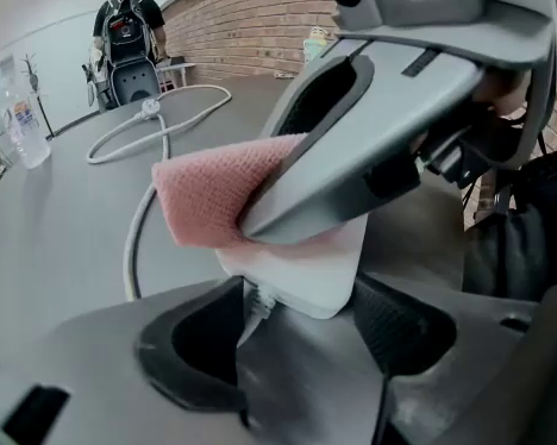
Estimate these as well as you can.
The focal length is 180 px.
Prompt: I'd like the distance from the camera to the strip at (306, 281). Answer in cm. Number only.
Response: 9.4

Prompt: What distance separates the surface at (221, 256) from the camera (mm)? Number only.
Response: 104

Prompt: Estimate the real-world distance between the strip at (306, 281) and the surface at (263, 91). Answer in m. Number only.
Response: 0.541

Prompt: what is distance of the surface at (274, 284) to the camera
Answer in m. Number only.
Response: 0.095

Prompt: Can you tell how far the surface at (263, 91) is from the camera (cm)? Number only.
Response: 43.9

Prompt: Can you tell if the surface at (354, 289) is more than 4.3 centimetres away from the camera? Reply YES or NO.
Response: YES.

